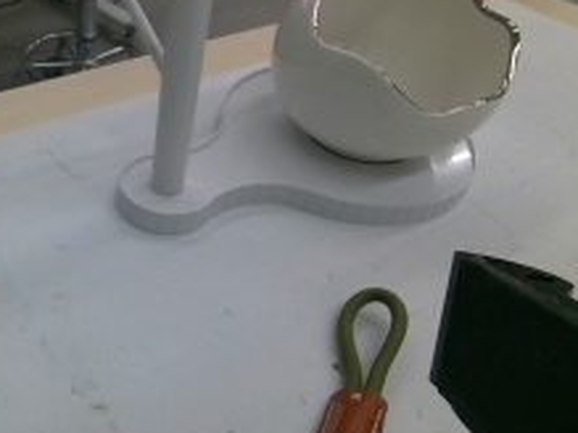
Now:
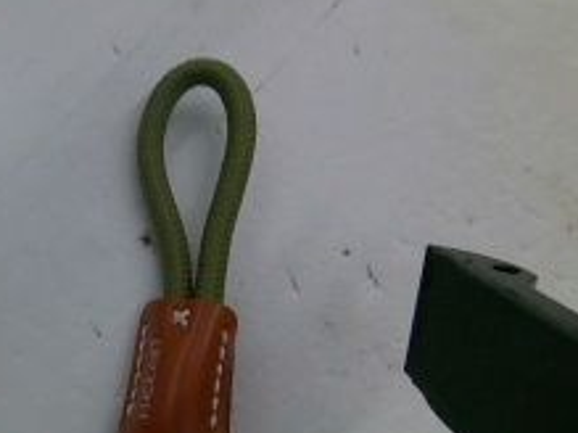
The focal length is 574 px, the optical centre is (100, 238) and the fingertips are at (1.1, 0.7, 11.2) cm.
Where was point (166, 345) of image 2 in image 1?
[347, 408]
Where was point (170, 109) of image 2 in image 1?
[359, 308]
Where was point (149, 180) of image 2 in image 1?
[343, 337]
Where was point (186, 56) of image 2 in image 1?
[371, 285]
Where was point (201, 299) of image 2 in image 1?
[368, 392]
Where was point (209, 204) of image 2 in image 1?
[375, 357]
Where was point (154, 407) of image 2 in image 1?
[339, 431]
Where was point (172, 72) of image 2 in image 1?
[364, 290]
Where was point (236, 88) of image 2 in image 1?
[399, 304]
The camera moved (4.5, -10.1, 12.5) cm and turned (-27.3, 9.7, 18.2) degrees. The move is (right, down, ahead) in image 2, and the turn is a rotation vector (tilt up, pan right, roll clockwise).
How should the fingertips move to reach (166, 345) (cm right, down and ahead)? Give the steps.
Match in image 1: (347, 408)
Lens distortion: small
With the camera's turn undone = (347, 408) rotated by (27.3, -9.7, -18.2) degrees = (235, 64)
Parallax in y = 64 - 345 = -281 px
Pixels from centre = 64 - 238 = -174 px
Depth = (focal length × move down - pixels from centre × move ahead) / parallax = (574 × (-10.1) - (-174) × 12.5) / (-281) = (-5797.4 - (-2175)) / (-281) = -3622.4 / (-281) = 12.9 cm
Right of the camera = (x - centre x) × depth / focal length = (166 - 100) × 12.9 / 574 = 1.5 cm
Down from the camera = (y - centre y) × depth / focal length = (345 - 238) × 12.9 / 574 = 2.4 cm
From the fingertips = (right, down, depth) - fingertips = (1.5, 2.4, 12.9) - (1.1, 0.7, 11.2) = (0.4, 1.7, 1.7) cm
Is that point where the fingertips would close? no
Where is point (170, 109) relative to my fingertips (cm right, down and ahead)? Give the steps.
Match in image 1: (359, 308)
Lens distortion: small
With the camera's turn undone = (359, 308) rotated by (27.3, -9.7, -18.2) degrees = (231, -41)
Parallax in y = -41 - 109 = -150 px
Pixels from centre = -41 - 238 = -279 px
Depth = (focal length × move down - pixels from centre × move ahead) / parallax = (574 × (-10.1) - (-279) × 12.5) / (-150) = (-5797.4 - (-3487.5)) / (-150) = -2309.9 / (-150) = 15.4 cm
Right of the camera = (x - centre x) × depth / focal length = (170 - 100) × 15.4 / 574 = 1.9 cm
Down from the camera = (y - centre y) × depth / focal length = (109 - 238) × 15.4 / 574 = -3.5 cm
From the fingertips = (right, down, depth) - fingertips = (1.9, -3.5, 15.4) - (1.1, 0.7, 11.2) = (0.8, -4.2, 4.2) cm
Is that point where the fingertips would close? no
